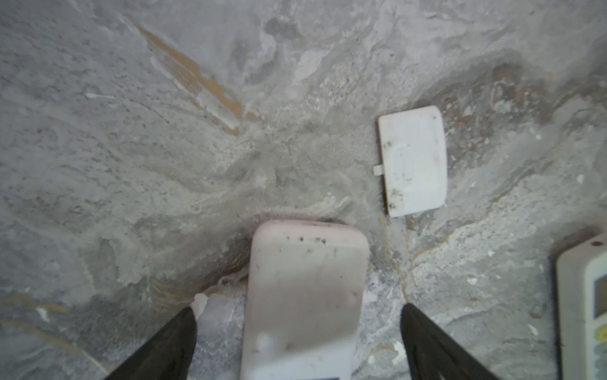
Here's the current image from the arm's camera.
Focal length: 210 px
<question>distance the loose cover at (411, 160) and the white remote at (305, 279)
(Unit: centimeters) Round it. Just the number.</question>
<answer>7</answer>
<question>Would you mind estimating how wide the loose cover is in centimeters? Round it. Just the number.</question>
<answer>4</answer>
